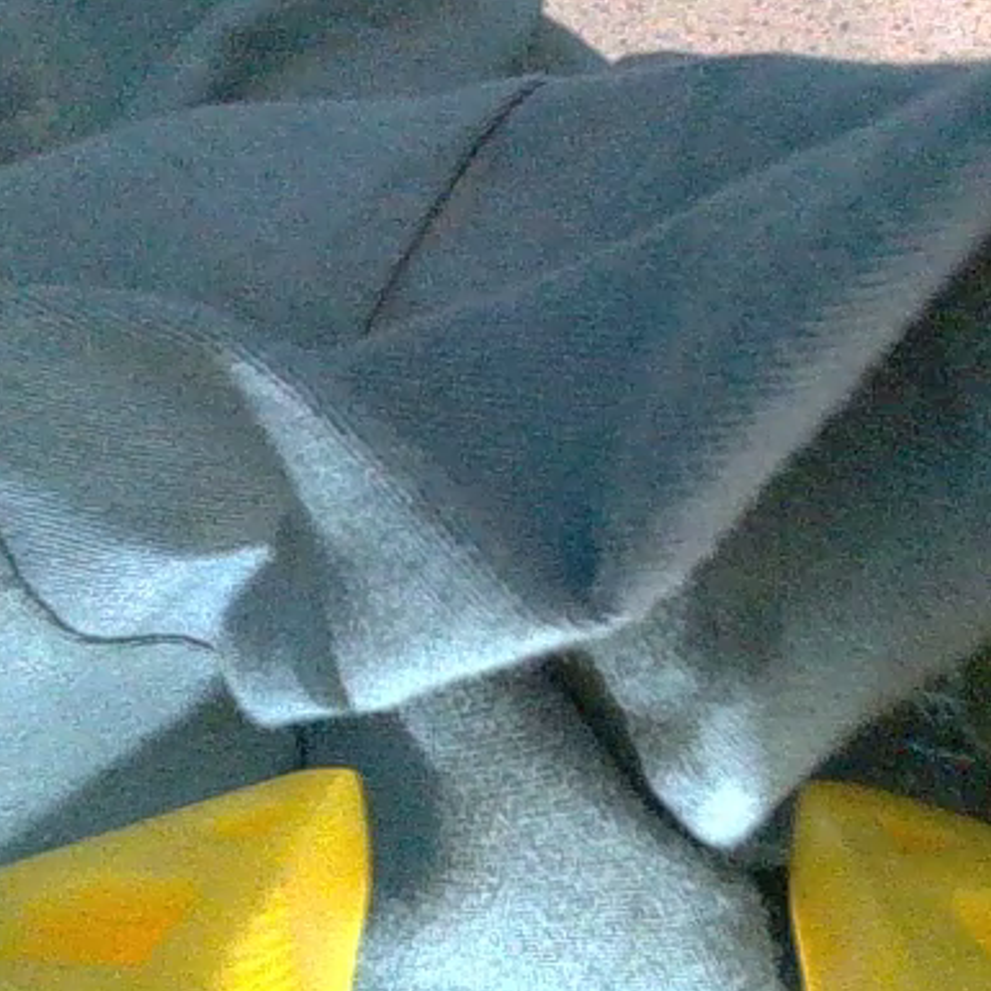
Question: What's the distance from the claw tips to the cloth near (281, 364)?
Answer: 5.0cm

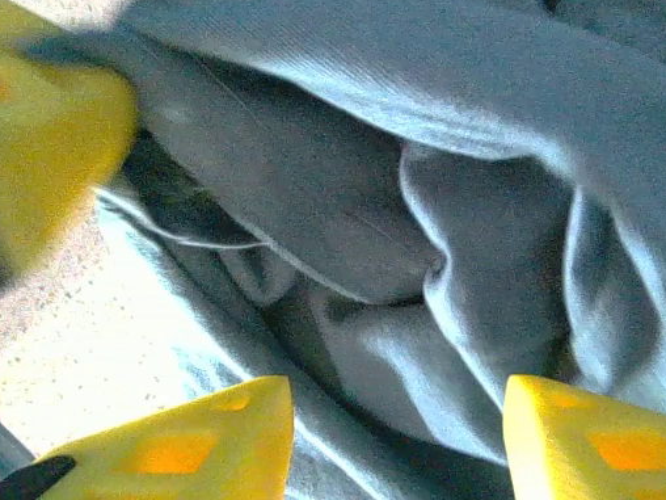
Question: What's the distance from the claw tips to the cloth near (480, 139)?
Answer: 5.1cm

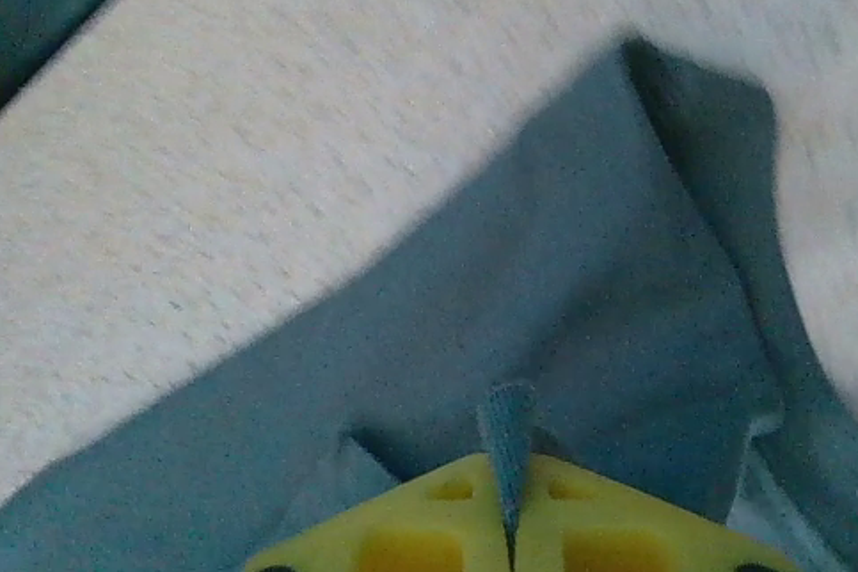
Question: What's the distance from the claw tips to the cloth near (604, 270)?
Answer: 12.8cm

